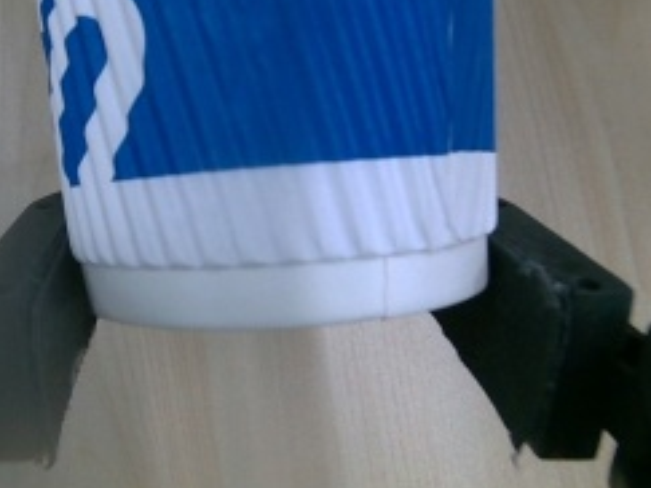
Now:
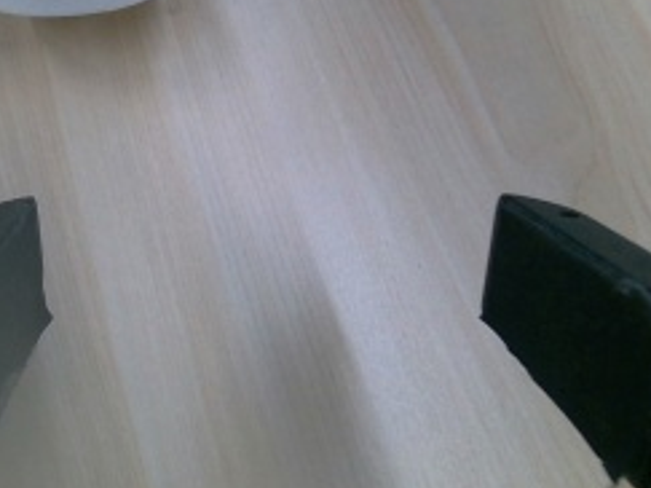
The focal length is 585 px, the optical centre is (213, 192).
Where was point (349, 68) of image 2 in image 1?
hidden
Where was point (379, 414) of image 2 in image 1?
out of view
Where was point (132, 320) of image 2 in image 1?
[234, 395]
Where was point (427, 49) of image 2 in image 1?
[577, 154]
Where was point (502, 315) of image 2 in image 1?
on the gripper
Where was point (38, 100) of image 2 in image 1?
hidden
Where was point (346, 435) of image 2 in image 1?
out of view
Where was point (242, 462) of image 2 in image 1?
out of view
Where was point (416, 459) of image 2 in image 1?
out of view
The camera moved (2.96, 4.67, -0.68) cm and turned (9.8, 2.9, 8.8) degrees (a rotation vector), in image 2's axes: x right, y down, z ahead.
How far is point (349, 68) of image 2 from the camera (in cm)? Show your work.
Same point in image 1: hidden, so can't triangulate
Depth: about 17.6 cm
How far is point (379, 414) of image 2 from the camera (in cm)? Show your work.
Same point in image 1: out of view, so can't triangulate
Depth: about 14.7 cm
